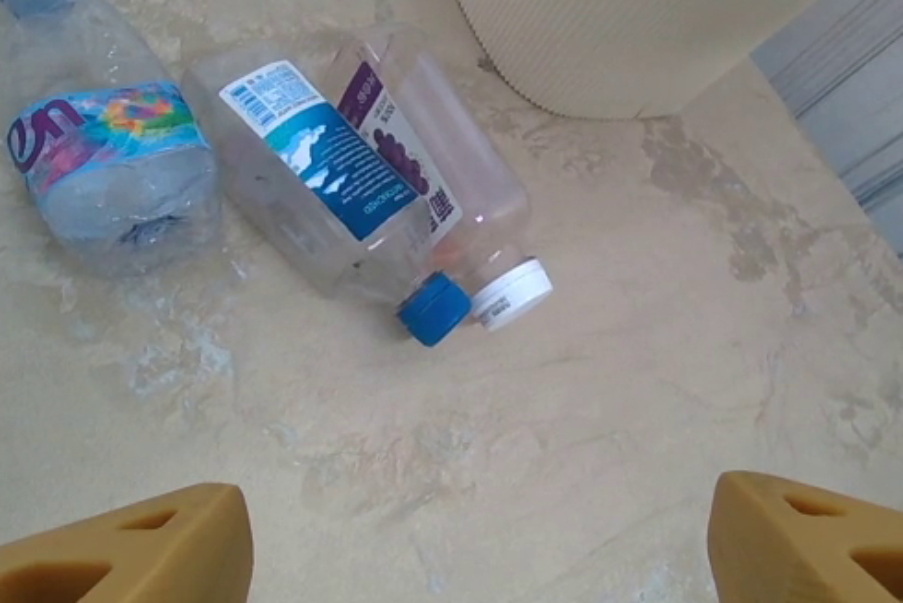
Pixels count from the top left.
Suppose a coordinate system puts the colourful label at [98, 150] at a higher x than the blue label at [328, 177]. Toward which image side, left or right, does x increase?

left

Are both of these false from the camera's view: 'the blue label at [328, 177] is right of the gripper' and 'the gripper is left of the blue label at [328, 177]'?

yes

